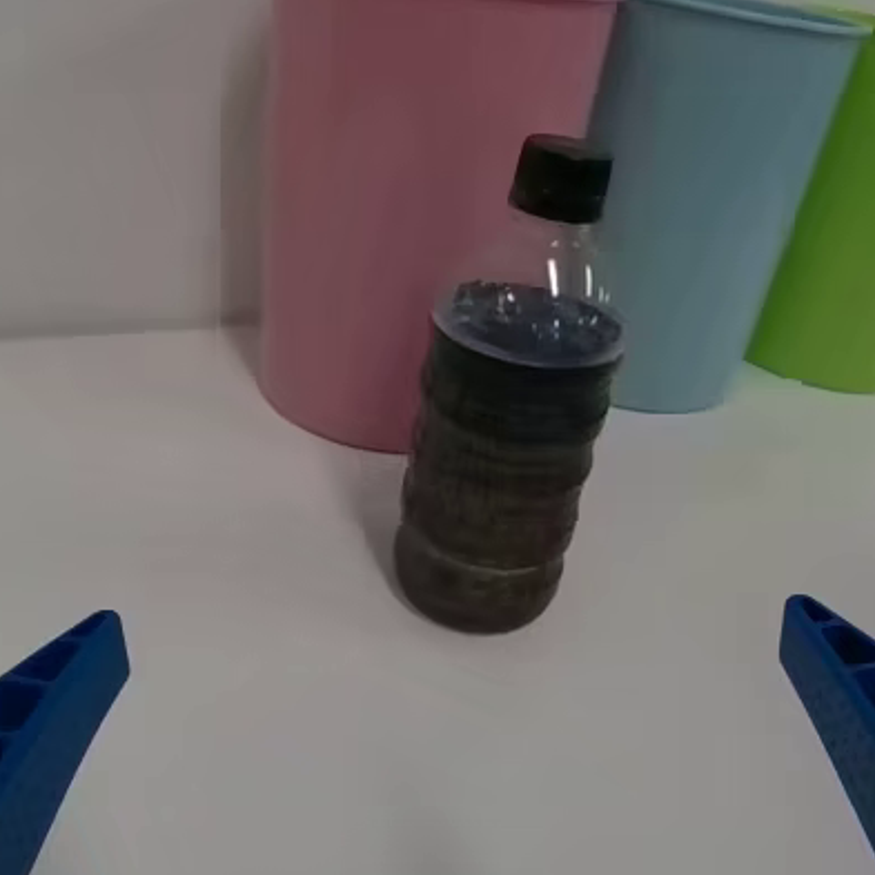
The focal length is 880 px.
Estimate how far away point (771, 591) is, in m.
0.384
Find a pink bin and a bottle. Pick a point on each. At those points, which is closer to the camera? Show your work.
Pink bin: at (397, 119), depth ≈ 35.7 cm
Bottle: at (515, 386), depth ≈ 28.2 cm
Comparison: 28.2 < 35.7
Closer to the camera: bottle
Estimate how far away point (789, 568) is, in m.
0.400
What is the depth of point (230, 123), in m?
0.480
